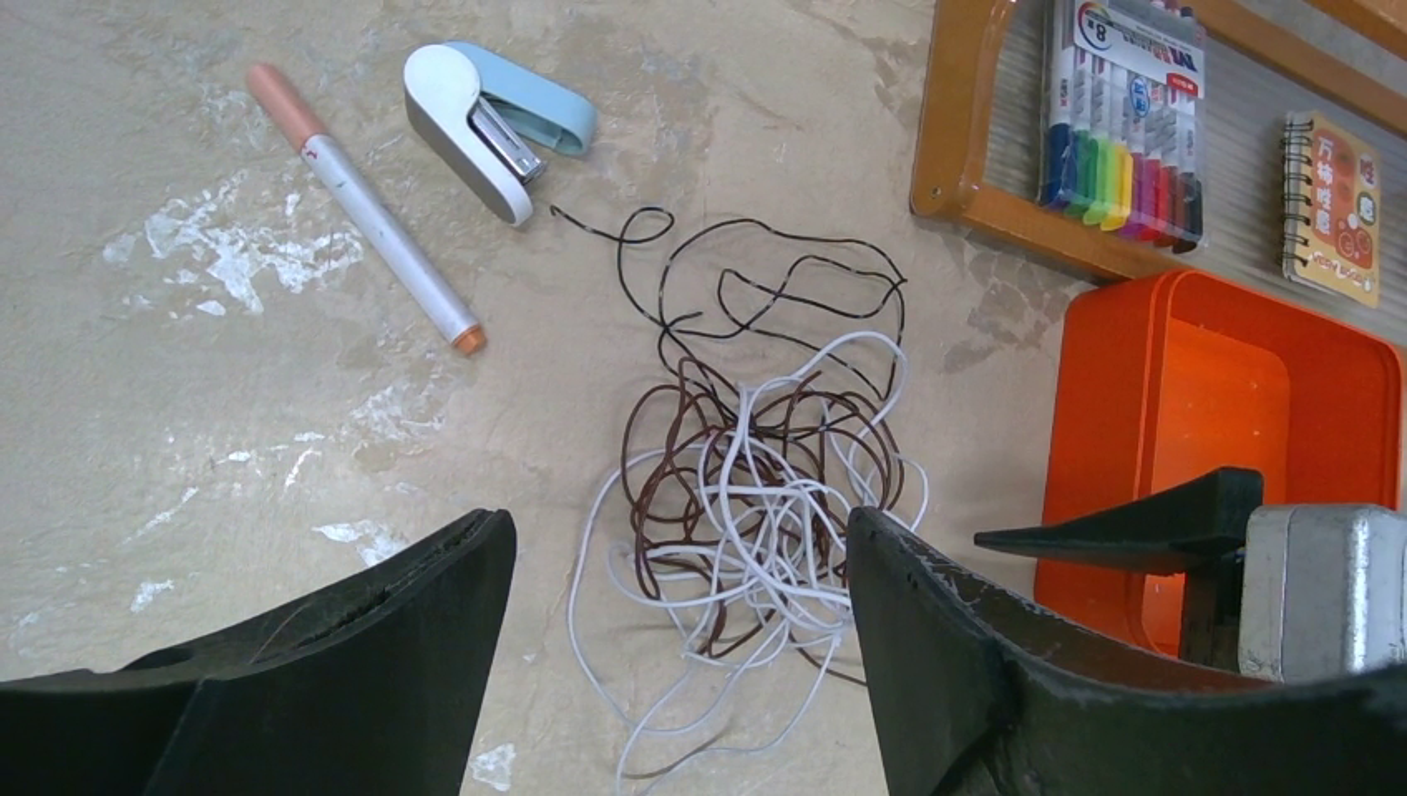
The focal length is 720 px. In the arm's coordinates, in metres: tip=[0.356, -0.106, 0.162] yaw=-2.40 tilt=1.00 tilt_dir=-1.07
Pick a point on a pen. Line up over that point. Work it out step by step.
Pen: pixel (271, 90)
Spot straight below the gripper: (564, 508)
Offset right in the picture ≈ -0.110 m
Offset up in the picture ≈ 0.149 m
Picture right, in the arm's axes = (cos(yaw), sin(yaw)) = (cos(-2.40), sin(-2.40)) = (-0.737, -0.675)
Picture up, in the arm's axes = (-sin(yaw), cos(yaw)) = (0.675, -0.737)
Move = offset right × picture right + offset up × picture up = -0.110 × (-0.737, -0.675) + 0.149 × (0.675, -0.737) = (0.182, -0.036) m
New position = tip + move = (0.356, -0.106) + (0.182, -0.036) = (0.538, -0.142) m
Distance to move = √(0.182² + (-0.036)²) = 0.186 m
Lined up before the move (within 0.02 m)? 0.186 ≥ 0.02, so no
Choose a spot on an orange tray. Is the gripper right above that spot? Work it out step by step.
Orange tray: pixel (1213, 377)
Spot straight below the gripper: (564, 508)
Offset right in the picture ≈ 0.378 m
Offset up in the picture ≈ 0.073 m
Picture right, in the arm's axes = (cos(yaw), sin(yaw)) = (cos(-2.40), sin(-2.40)) = (-0.737, -0.675)
Picture up, in the arm's axes = (-sin(yaw), cos(yaw)) = (0.675, -0.737)
Move = offset right × picture right + offset up × picture up = 0.378 × (-0.737, -0.675) + 0.073 × (0.675, -0.737) = (-0.229, -0.309) m
New position = tip + move = (0.356, -0.106) + (-0.229, -0.309) = (0.127, -0.415) m
Distance to move = √((-0.229)² + (-0.309)²) = 0.385 m
Lined up (within 0.02 m)? 0.385 ≥ 0.02, so no
